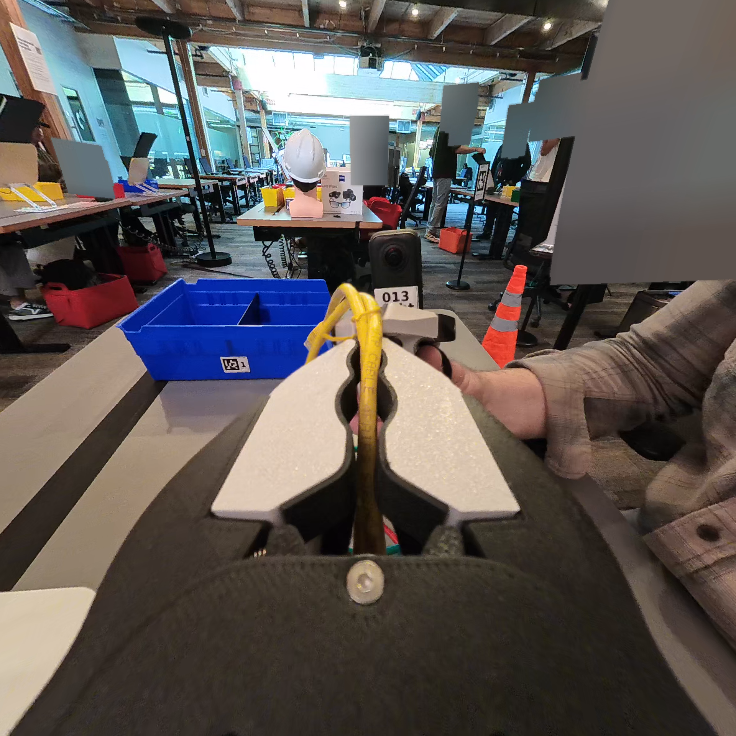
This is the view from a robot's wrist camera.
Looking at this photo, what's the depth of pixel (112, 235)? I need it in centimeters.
271.2
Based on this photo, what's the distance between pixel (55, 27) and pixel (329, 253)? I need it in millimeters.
6871
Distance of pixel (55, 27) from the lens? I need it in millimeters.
4782
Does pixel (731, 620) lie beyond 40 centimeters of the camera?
no
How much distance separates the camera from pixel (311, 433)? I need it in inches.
3.2
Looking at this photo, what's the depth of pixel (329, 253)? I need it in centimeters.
220.9
